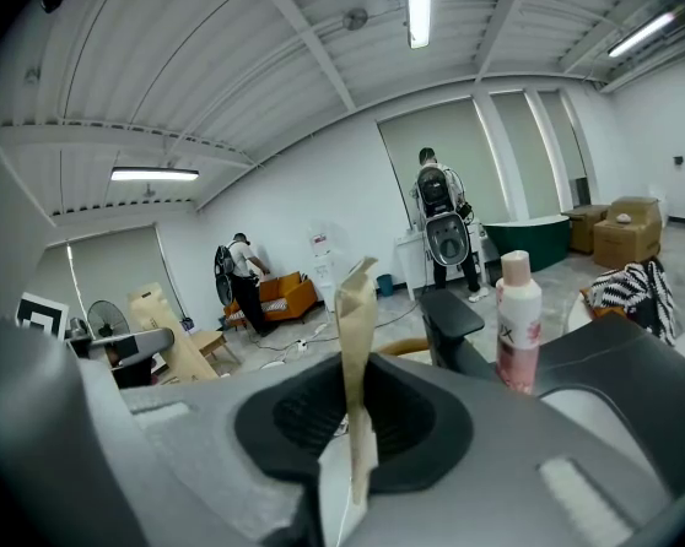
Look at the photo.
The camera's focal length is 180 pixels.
### How much distance lies between point (360, 123) and point (457, 98), point to point, in feet?
Around 5.0 ft

### Camera-to-point (197, 291) range, in feet?
Around 11.0 ft

### What distance separates point (360, 123) from the camera, in feet?
Around 7.4 ft

### Depth reading at point (231, 183), in feet?
Around 9.9 ft

### Work out how far point (395, 249) is from the camera's viewpoint. Measure in feet.
Around 8.6 ft

### Figure out whether point (209, 294) or point (457, 98) is nearer the camera.
Point (457, 98)

### how far is point (319, 108) from point (231, 183) in real life
Measure in feet.
Around 6.8 ft

